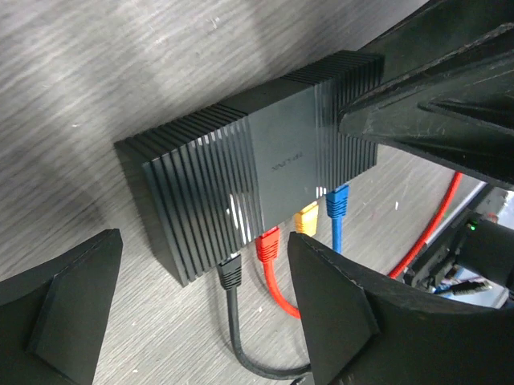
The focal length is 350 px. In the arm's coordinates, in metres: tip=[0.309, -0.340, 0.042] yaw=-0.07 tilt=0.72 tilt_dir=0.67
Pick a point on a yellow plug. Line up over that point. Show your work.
Yellow plug: at (307, 224)
Going straight down, the gripper lands at: (197, 232)
Error right in the picture ~ 0.092 m
Error up in the picture ~ -0.032 m (as if seen from straight overhead; perspective puts the point's pixel above the landing spot)
Picture right, in the arm's axes = (cos(yaw), sin(yaw)) = (cos(-0.07), sin(-0.07)) = (0.998, -0.070)
Picture up, in the arm's axes = (-sin(yaw), cos(yaw)) = (0.070, 0.998)
Move = error right * picture right + error up * picture up = 0.092 * (0.998, -0.070) + (-0.032) * (0.070, 0.998) = (0.090, -0.038) m
New position = tip + move = (0.309, -0.340) + (0.090, -0.038) = (0.399, -0.378) m
Distance to move = sqrt(0.090**2 + (-0.038)**2) = 0.098 m
Lined up already (within 0.02 m)? 0.098 >= 0.02, so no
